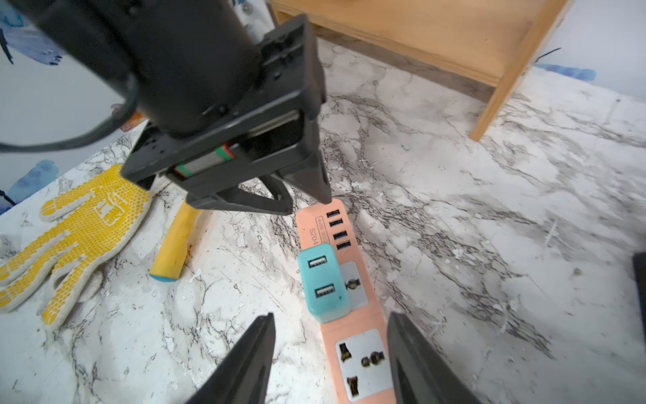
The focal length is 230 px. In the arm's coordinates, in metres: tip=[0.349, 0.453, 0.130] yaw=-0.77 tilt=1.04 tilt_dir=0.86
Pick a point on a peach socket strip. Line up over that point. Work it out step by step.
Peach socket strip: at (360, 353)
Going straight down, the gripper lands at: (335, 341)
Offset right in the image ≈ 0.018 m
Offset up in the image ≈ -0.007 m
Image right, in the arm's axes = (cos(yaw), sin(yaw)) = (cos(-0.77), sin(-0.77)) = (0.718, -0.696)
Image up, in the arm's axes = (-sin(yaw), cos(yaw)) = (0.696, 0.718)
Move = offset right * image right + offset up * image up = 0.018 * (0.718, -0.696) + (-0.007) * (0.696, 0.718) = (0.008, -0.018) m
Target = tip + move = (0.349, 0.453) + (0.008, -0.018) = (0.357, 0.435) m
Length of the move = sqrt(0.008^2 + (-0.018)^2) = 0.01970 m
Lined up before moving (within 0.02 m)? 0.01970 < 0.02, so yes
